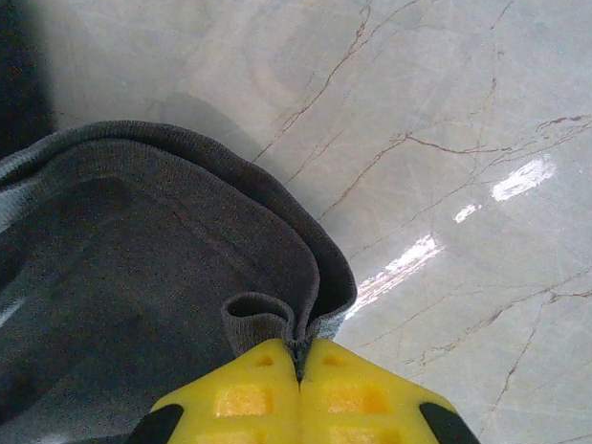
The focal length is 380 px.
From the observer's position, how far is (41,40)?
104 mm

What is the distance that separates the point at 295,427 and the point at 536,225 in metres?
0.091

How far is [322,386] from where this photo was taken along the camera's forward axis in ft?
0.225

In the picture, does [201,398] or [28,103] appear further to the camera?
[28,103]

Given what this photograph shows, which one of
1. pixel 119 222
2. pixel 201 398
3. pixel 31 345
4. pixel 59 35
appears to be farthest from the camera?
pixel 31 345

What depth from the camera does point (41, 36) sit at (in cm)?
10.4

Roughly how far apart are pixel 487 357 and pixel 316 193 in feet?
0.275

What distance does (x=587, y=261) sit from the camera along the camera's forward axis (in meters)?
0.110

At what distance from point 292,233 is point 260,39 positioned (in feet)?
0.173

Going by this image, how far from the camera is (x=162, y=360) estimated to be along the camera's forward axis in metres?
0.139

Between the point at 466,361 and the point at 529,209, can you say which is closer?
the point at 529,209

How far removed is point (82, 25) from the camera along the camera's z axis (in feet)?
0.331

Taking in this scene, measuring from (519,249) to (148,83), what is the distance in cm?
11.8

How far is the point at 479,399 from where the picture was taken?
0.456 feet

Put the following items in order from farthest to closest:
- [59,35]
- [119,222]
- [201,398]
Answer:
[119,222], [59,35], [201,398]

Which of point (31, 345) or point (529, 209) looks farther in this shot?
point (31, 345)

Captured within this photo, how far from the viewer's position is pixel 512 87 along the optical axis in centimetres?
9.3

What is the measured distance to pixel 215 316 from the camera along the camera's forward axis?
0.128 meters

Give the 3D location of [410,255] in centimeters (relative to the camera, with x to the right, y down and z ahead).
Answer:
(3.6, 1.0, 11.7)

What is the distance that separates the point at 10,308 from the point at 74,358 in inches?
1.18

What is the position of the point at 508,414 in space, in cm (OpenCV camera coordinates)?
(8.0, 7.2, 14.0)

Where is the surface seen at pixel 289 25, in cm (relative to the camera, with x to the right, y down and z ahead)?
(-0.2, -4.9, 9.4)
